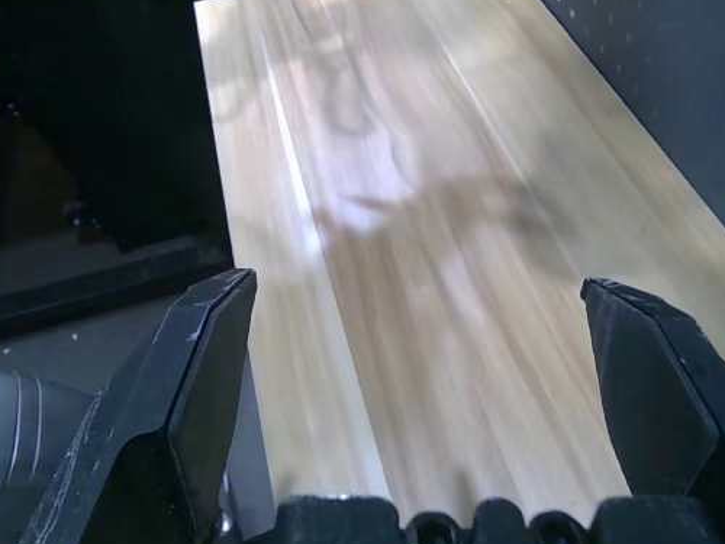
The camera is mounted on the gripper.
Which is closer to the camera if you compare the spot at <376, 219> and the spot at <425, 467>?
Answer: The spot at <425, 467> is the nearer one.
Estimate how far from the lens the spot at <614, 227> is.
Answer: It's about 13.8 inches away.
How far from the camera would you say the spot at <544, 417> is?
Answer: It's roughly 11.2 inches from the lens.
Compute the norm of the vector from the spot at <614, 227> to the spot at <585, 443>.
Answer: It's about 5.6 inches.
closer to camera: the spot at <585, 443> or the spot at <77, 479>?
Answer: The spot at <77, 479> is nearer the lens.
How far into the scene is the spot at <392, 377>, counting from the camera?
Answer: Its depth is about 12.0 inches.
Calculate the distance from the spot at <425, 467> to the spot at <544, 417>.
Answer: roughly 2.6 inches
